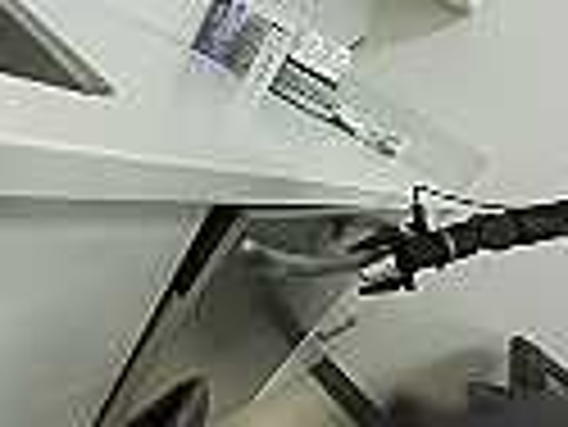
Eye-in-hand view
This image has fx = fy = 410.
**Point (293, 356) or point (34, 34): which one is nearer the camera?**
Point (34, 34).

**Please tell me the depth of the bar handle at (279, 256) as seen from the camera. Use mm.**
558 millimeters.

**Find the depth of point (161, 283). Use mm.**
485 millimeters.

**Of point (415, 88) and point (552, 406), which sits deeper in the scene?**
Point (415, 88).

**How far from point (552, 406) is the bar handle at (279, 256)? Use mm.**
473 millimeters.

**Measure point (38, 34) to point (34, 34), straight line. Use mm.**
7 millimeters.

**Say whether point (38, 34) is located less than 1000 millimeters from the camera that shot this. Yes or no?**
Yes.

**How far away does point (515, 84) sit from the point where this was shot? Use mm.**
1346 millimeters.

